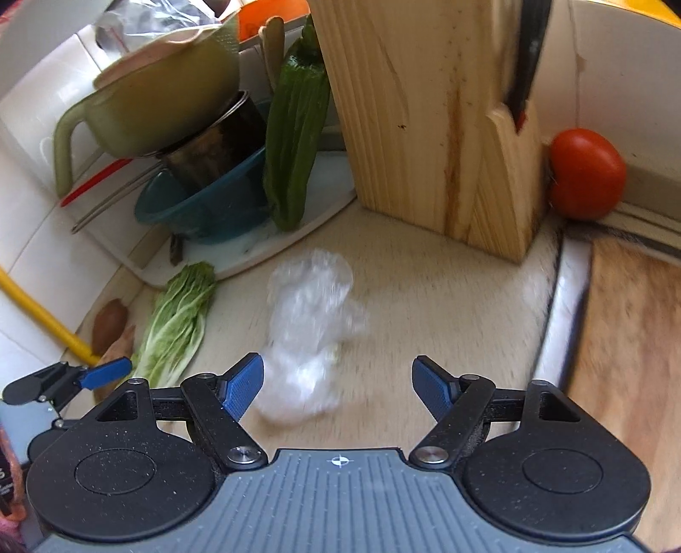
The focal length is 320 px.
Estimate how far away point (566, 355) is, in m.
0.146
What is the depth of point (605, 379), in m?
0.115
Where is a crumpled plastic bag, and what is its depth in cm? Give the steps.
Location: (311, 332)
Opposite edges: (305, 419), (323, 249)
Span in pixels = sqrt((323 - 305)^2 + (419 - 249)^2) = 171 px
Real span: about 10.0 cm
Depth = focal length * real span / span in pixels = 320 * 10.0 / 171 = 18.7 cm
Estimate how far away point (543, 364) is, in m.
0.150
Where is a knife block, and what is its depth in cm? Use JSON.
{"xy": [426, 119], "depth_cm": 16.0}
